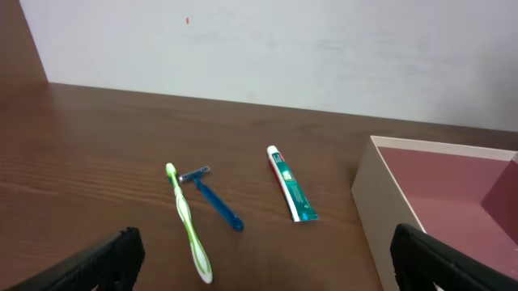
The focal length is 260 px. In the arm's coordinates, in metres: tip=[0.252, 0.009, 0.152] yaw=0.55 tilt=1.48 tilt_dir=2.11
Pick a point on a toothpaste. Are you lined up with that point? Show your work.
Toothpaste: pixel (301, 209)
Spot straight below the gripper: below the image
Offset right in the image: about 0.067 m
Offset up in the image: about 0.172 m
Image right, in the arm's axes = (cos(yaw), sin(yaw)) = (cos(0.55), sin(0.55)) = (0.853, 0.523)
Image up, in the arm's axes = (-sin(yaw), cos(yaw)) = (-0.523, 0.853)
Move = offset right * image right + offset up * image up = 0.067 * (0.853, 0.523) + 0.172 * (-0.523, 0.853) = (-0.033, 0.182) m
New position = tip + move = (0.252, 0.009) + (-0.033, 0.182) = (0.219, 0.191) m
Length of the move = sqrt((-0.033)^2 + 0.182^2) = 0.185 m
Lined up (within 0.02 m)? 0.185 >= 0.02, so no
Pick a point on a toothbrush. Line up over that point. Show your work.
Toothbrush: pixel (200, 259)
Spot straight below the gripper: below the image
Offset right in the image: about -0.043 m
Offset up in the image: about 0.097 m
Image right, in the arm's axes = (cos(yaw), sin(yaw)) = (cos(0.55), sin(0.55)) = (0.853, 0.523)
Image up, in the arm's axes = (-sin(yaw), cos(yaw)) = (-0.523, 0.853)
Move = offset right * image right + offset up * image up = -0.043 * (0.853, 0.523) + 0.097 * (-0.523, 0.853) = (-0.087, 0.060) m
New position = tip + move = (0.252, 0.009) + (-0.087, 0.060) = (0.165, 0.069) m
Length of the move = sqrt((-0.087)^2 + 0.060^2) = 0.106 m
Lined up to begin with (within 0.02 m)? 0.106 >= 0.02, so no
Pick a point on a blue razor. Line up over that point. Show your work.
Blue razor: pixel (193, 176)
Spot straight below the gripper: below the image
Offset right in the image: about -0.079 m
Offset up in the image: about 0.229 m
Image right, in the arm's axes = (cos(yaw), sin(yaw)) = (cos(0.55), sin(0.55)) = (0.853, 0.523)
Image up, in the arm's axes = (-sin(yaw), cos(yaw)) = (-0.523, 0.853)
Move = offset right * image right + offset up * image up = -0.079 * (0.853, 0.523) + 0.229 * (-0.523, 0.853) = (-0.187, 0.154) m
New position = tip + move = (0.252, 0.009) + (-0.187, 0.154) = (0.065, 0.163) m
Length of the move = sqrt((-0.187)^2 + 0.154^2) = 0.242 m
Lined up to begin with (within 0.02 m)? 0.242 >= 0.02, so no
